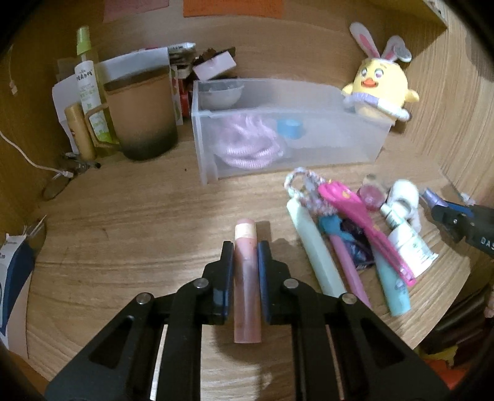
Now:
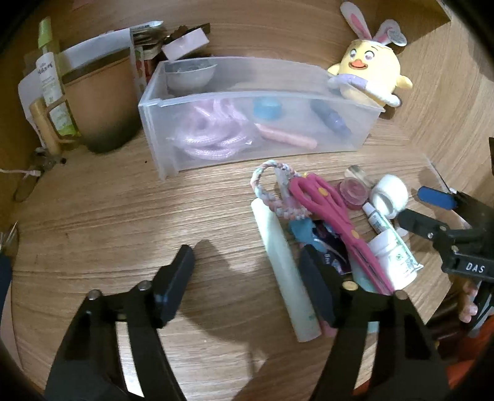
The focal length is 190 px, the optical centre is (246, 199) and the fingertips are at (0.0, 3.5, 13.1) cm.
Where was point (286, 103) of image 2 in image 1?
[307, 121]
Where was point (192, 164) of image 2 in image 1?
[230, 172]
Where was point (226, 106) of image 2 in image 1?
[257, 122]
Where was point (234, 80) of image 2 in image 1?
[259, 101]
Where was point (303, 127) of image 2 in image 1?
[324, 142]
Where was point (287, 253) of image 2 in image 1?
[320, 243]
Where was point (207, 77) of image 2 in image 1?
[235, 97]
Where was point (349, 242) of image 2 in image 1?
[371, 234]
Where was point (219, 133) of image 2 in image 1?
[254, 146]
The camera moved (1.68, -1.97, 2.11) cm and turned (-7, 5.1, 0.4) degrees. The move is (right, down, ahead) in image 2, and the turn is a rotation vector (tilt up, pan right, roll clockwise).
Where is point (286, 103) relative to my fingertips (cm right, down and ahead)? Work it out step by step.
Match in image 1: (307, 121)
Lens distortion: too large to triangulate
Estimated depth ≈ 14.0 cm
Right of the camera ≈ 3.3 cm
Down from the camera ≈ -8.0 cm
Offset = (right, down, depth) − fingertips = (3.3, -8.0, 14.0) − (0.0, 3.5, 13.1) = (3.3, -11.5, 0.9) cm
Would the fingertips close on that exact spot? no
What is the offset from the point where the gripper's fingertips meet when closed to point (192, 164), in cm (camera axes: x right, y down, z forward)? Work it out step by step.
Match in image 1: (230, 172)
Lens distortion: too large to triangulate
Estimated depth ≈ 16.9 cm
Right of the camera ≈ -5.0 cm
Down from the camera ≈ -3.3 cm
Offset = (right, down, depth) − fingertips = (-5.0, -3.3, 16.9) − (0.0, 3.5, 13.1) = (-5.0, -6.8, 3.8) cm
Would the fingertips close on that exact spot? no
